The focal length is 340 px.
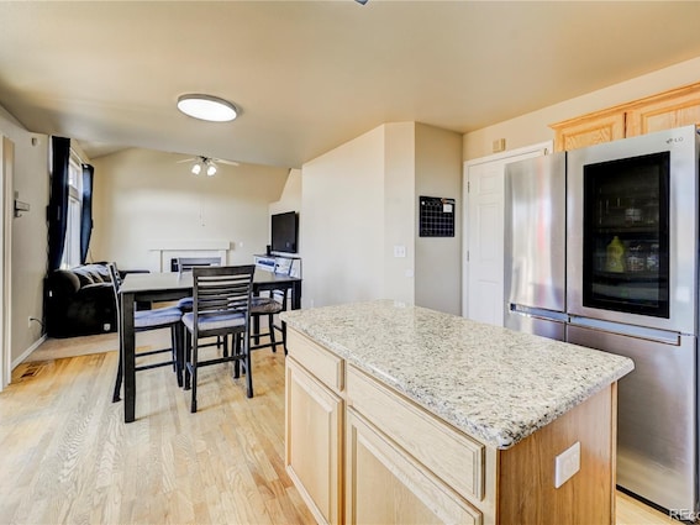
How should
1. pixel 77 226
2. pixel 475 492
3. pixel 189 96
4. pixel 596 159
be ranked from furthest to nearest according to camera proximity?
pixel 77 226 > pixel 189 96 > pixel 596 159 > pixel 475 492

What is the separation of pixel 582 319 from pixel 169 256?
7.59 m

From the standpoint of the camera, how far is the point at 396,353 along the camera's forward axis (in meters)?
1.10

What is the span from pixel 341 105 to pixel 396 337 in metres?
2.33

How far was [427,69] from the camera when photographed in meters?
2.31

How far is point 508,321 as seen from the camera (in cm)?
212

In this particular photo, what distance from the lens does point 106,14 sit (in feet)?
5.74

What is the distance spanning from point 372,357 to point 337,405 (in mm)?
291

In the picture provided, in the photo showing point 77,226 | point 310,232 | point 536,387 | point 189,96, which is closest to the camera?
point 536,387

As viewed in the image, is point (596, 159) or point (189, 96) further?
point (189, 96)

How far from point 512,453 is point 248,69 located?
255 cm

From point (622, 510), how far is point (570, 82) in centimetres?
265

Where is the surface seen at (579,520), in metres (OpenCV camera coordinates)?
(0.60, 0.68, 0.89)

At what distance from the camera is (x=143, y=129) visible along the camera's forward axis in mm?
3480

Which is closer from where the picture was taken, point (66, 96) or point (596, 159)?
point (596, 159)

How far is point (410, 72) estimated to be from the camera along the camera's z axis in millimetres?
2342

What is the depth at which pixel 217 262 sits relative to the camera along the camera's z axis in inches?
312

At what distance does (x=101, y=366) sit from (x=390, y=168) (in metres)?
3.41

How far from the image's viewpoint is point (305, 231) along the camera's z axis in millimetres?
5221

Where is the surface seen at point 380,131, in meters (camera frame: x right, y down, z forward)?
(0.32, -1.32, 3.45)

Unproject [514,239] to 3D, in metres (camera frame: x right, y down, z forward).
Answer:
(1.01, -0.14, 2.08)

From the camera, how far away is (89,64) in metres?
2.24

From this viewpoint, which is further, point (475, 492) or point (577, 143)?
point (577, 143)
